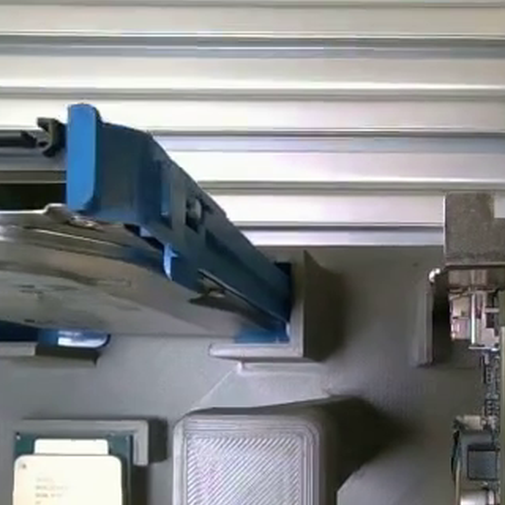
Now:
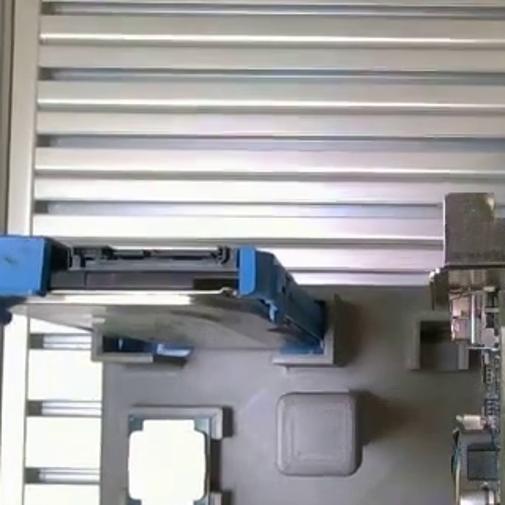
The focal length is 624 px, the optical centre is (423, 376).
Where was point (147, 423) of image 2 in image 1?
[41, 444]
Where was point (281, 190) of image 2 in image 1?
[236, 113]
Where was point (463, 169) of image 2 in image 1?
[492, 84]
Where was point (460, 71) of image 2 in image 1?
out of view
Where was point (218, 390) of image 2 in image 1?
[143, 395]
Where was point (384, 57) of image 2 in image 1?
out of view
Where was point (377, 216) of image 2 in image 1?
[371, 150]
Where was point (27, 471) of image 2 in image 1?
out of view
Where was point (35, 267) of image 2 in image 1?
out of view
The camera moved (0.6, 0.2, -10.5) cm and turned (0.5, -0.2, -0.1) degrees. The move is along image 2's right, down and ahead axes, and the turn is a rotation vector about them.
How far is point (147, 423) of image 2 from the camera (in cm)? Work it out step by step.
Match in image 1: (41, 444)
Lens distortion: small
Corrected for the turn = (41, 444) rotated by (-0.5, 0.2, 0.1) degrees = (43, 449)
Shift in x = 43 − 147 = -104 px
Pixels from centre = 43 − 423 = -380 px
Depth = (focal length × move right − pixels from centre × move ahead) ÷ shift = (624 × 0.6 − (-380) × (-10.5)) ÷ (-104) = (374.4 − 3990) ÷ (-104) = -3615.6 ÷ (-104) = 34.8 cm
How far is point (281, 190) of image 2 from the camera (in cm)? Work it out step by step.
Match in image 1: (236, 113)
Lens distortion: small
Corrected for the turn = (236, 113) rotated by (-0.5, 0.2, 0.1) degrees = (239, 119)
Shift in y = 119 − 190 = -71 px
Pixels from centre = 119 − 376 = -257 px
Depth = (focal length × move down − pixels from centre × move ahead) ÷ shift = (624 × 0.2 − (-257) × (-10.5)) ÷ (-71) = (124.8 − 2698.5) ÷ (-71) = -2573.7 ÷ (-71) = 36.2 cm
